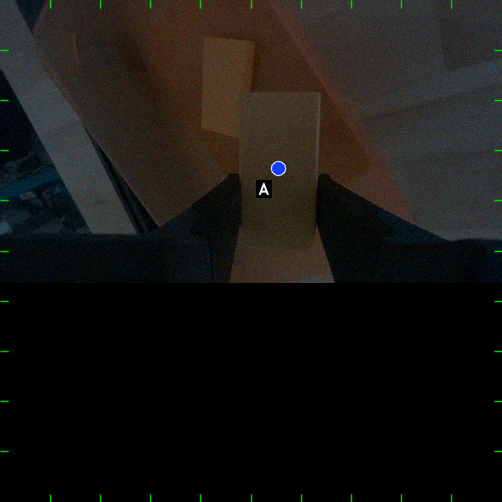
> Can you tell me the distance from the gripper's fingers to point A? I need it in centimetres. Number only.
2.0
